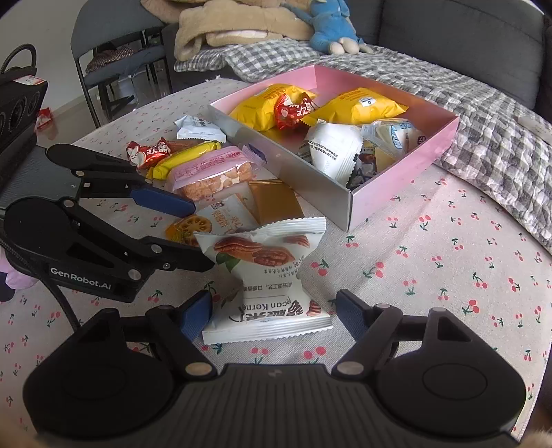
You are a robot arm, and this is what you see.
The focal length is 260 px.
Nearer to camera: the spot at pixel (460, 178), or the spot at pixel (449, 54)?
The spot at pixel (460, 178)
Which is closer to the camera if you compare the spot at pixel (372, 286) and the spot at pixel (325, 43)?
The spot at pixel (372, 286)
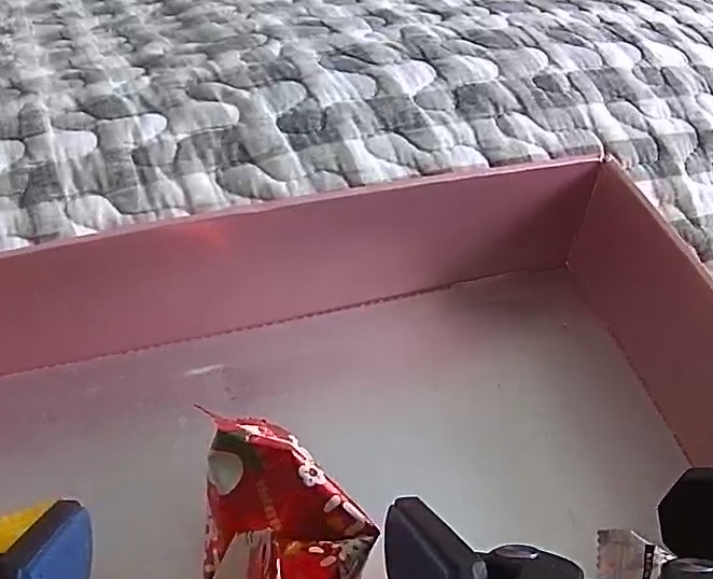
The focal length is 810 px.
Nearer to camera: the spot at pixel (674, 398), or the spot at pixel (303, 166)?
The spot at pixel (674, 398)
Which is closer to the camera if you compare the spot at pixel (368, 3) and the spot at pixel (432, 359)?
The spot at pixel (432, 359)
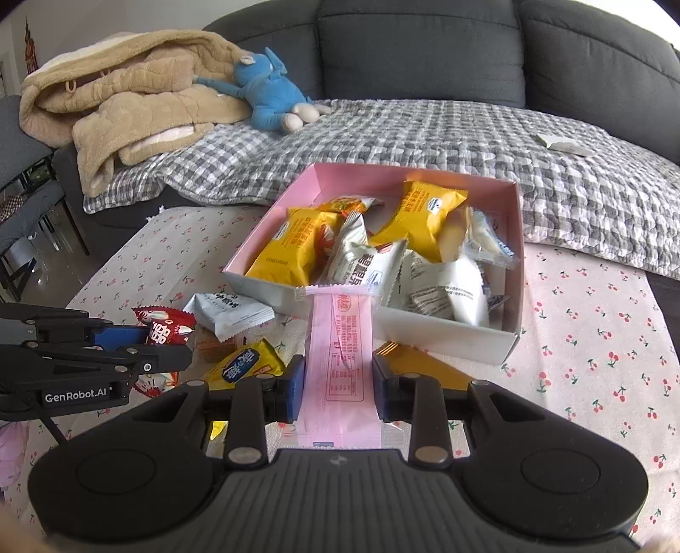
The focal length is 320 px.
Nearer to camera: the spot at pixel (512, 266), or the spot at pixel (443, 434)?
The spot at pixel (443, 434)
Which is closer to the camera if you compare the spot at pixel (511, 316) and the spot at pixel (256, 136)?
The spot at pixel (511, 316)
